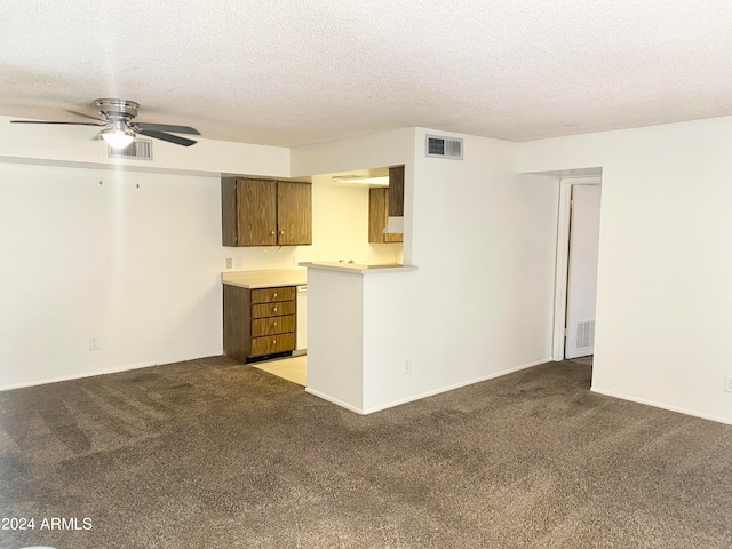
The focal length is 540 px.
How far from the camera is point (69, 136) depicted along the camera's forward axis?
459 centimetres

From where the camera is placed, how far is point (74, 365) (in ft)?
17.2

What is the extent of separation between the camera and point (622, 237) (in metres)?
4.67

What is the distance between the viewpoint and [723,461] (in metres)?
3.47

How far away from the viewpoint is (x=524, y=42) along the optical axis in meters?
2.43

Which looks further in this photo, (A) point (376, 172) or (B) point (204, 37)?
(A) point (376, 172)

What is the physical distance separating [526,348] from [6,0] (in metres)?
5.12

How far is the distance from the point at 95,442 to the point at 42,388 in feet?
5.29

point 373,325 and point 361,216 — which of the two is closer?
point 373,325

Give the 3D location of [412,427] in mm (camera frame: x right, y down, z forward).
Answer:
(346, 1139, 4039)

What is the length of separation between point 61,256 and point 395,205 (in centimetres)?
316

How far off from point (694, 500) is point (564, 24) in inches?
102

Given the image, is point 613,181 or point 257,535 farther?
point 613,181

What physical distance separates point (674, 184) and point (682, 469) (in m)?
2.22

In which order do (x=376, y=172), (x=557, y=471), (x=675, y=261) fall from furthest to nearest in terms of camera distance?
(x=376, y=172), (x=675, y=261), (x=557, y=471)

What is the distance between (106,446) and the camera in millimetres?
3643

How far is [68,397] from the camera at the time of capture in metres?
4.65

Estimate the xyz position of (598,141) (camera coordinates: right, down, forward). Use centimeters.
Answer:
(205, -117, 477)

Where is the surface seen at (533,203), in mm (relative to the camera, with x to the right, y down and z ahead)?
(1724, -735, 5570)

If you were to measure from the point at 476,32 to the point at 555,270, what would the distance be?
410 centimetres

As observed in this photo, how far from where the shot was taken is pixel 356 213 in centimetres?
718

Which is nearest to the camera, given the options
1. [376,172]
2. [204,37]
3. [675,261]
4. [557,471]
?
[204,37]

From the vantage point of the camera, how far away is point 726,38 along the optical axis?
236 centimetres
